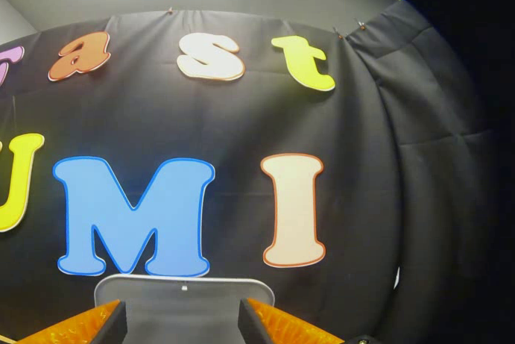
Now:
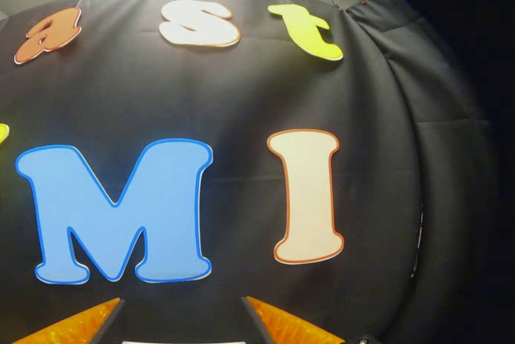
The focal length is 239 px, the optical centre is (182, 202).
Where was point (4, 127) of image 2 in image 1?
[40, 137]
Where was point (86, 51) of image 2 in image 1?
[113, 76]
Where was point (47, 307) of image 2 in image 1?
[62, 296]
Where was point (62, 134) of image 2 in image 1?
[91, 147]
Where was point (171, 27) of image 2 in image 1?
[187, 61]
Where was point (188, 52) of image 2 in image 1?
[200, 84]
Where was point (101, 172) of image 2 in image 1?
[124, 182]
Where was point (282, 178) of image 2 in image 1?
[272, 195]
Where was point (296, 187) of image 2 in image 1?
[284, 201]
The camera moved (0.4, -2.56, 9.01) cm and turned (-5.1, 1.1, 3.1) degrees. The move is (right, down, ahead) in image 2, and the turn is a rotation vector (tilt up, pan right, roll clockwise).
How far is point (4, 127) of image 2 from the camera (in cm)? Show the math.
In image 1: (40, 137)
Lens distortion: too large to triangulate
Depth by eye ≈ 38.1 cm
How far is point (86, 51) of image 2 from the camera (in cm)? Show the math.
In image 1: (113, 76)
Lens distortion: too large to triangulate
Depth by eye ≈ 38.2 cm
